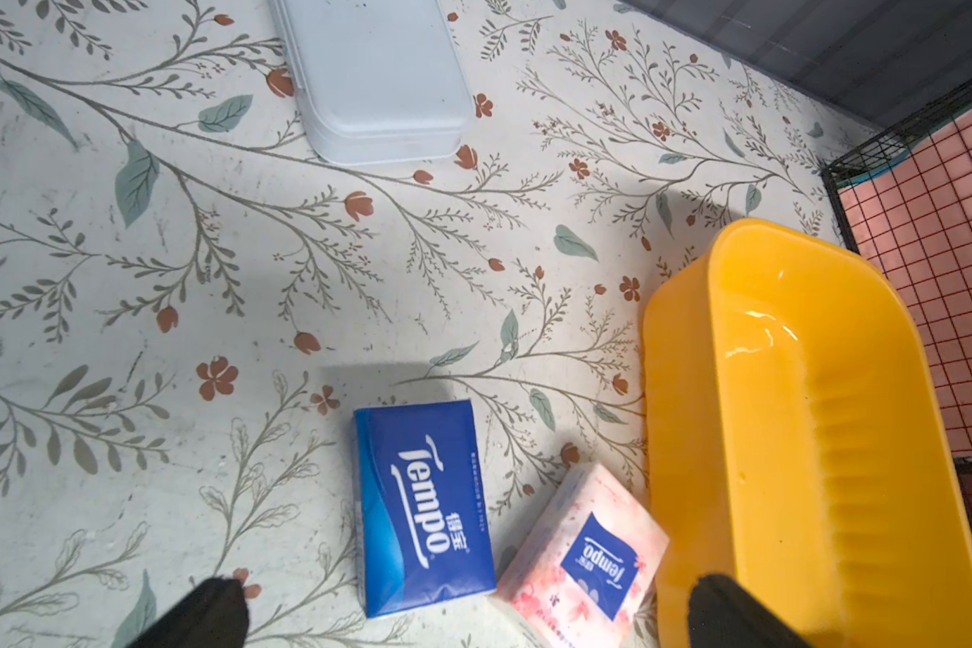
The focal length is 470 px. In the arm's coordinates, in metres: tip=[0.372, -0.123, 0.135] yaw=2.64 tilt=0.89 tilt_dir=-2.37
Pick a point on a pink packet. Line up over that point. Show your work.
Pink packet: pixel (575, 582)
Spot straight below the gripper: (373, 564)
Gap right in the picture ≈ 0.086 m
Gap up in the picture ≈ -0.009 m
Picture right, in the arm's axes = (cos(yaw), sin(yaw)) = (cos(2.64), sin(2.64)) = (-0.877, 0.481)
Picture up, in the arm's axes = (-sin(yaw), cos(yaw)) = (-0.481, -0.877)
Move = gap right · picture right + gap up · picture up = 0.086 · (-0.877, 0.481) + (-0.009) · (-0.481, -0.877) = (-0.071, 0.049) m
Target = tip + move = (0.372, -0.123) + (-0.071, 0.049) = (0.301, -0.074) m
Length of the move = √((-0.071)² + 0.049²) = 0.086 m
Lined up before moving (within 0.02 m)? 0.086 ≥ 0.02, so no
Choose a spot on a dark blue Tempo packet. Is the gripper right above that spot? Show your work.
Dark blue Tempo packet: pixel (425, 515)
Spot straight below the gripper: (373, 564)
Gap right in the picture ≈ 0.019 m
Gap up in the picture ≈ 0.016 m
Picture right, in the arm's axes = (cos(yaw), sin(yaw)) = (cos(2.64), sin(2.64)) = (-0.877, 0.481)
Picture up, in the arm's axes = (-sin(yaw), cos(yaw)) = (-0.481, -0.877)
Move = gap right · picture right + gap up · picture up = 0.019 · (-0.877, 0.481) + 0.016 · (-0.481, -0.877) = (-0.024, -0.005) m
Target = tip + move = (0.372, -0.123) + (-0.024, -0.005) = (0.348, -0.128) m
Length of the move = √((-0.024)² + (-0.005)²) = 0.025 m
Lined up (within 0.02 m)? 0.025 ≥ 0.02, so no
